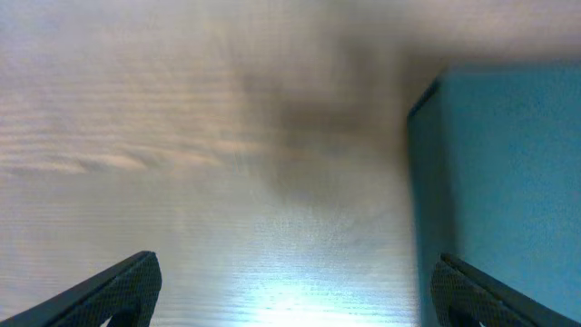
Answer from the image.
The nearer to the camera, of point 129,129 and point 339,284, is point 339,284.
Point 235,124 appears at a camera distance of 266 mm.
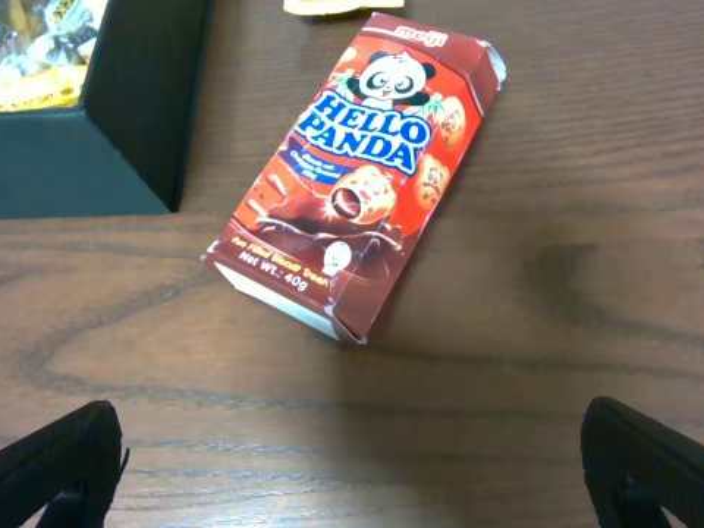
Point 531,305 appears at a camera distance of 207 mm.
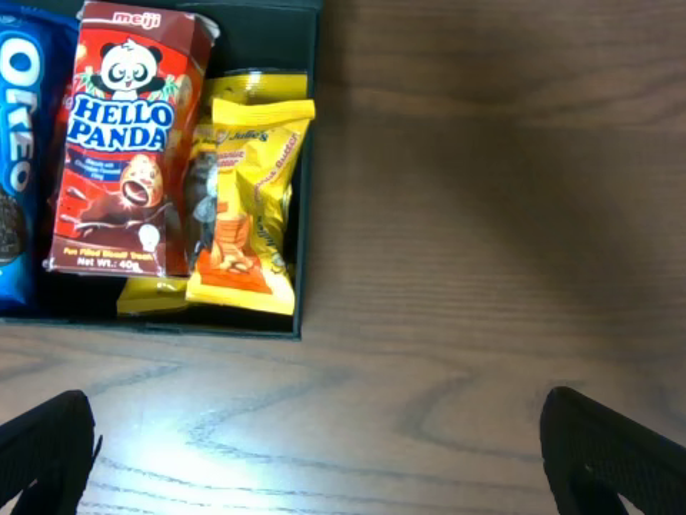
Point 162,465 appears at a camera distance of 300 mm.
